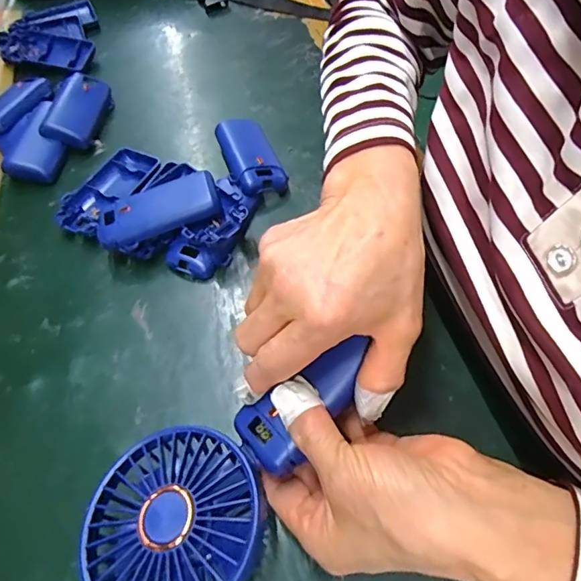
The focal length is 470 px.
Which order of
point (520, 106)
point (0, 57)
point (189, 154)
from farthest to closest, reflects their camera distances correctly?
1. point (0, 57)
2. point (189, 154)
3. point (520, 106)

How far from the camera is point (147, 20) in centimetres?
59.3

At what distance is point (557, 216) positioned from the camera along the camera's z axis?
0.666ft

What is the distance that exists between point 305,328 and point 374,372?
47 mm

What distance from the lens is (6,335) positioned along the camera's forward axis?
351mm

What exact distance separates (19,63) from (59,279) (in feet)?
1.05

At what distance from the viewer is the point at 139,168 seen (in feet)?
1.39

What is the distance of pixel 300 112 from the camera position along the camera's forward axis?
1.496 feet

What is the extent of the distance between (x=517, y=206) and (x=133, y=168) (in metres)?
0.33

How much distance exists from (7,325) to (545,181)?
35.9 centimetres

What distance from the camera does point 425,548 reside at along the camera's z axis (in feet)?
0.64

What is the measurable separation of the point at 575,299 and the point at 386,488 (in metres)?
0.11

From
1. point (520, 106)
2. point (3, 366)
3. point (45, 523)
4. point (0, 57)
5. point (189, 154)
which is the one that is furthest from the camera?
point (0, 57)

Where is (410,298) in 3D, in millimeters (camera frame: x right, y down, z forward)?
(58, 3, 229)

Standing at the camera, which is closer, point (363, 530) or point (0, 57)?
point (363, 530)

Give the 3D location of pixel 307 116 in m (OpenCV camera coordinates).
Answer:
(0.017, -0.171, 0.449)

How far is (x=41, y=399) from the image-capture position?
0.32 m

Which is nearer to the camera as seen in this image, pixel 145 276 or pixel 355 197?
pixel 355 197

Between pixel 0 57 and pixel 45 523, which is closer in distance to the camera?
pixel 45 523

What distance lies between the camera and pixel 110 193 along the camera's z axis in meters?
0.41

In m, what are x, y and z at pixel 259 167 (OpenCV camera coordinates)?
(-0.026, -0.104, 0.388)

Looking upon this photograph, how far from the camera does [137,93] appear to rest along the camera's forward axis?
0.50 m

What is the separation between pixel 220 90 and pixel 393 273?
0.35 meters
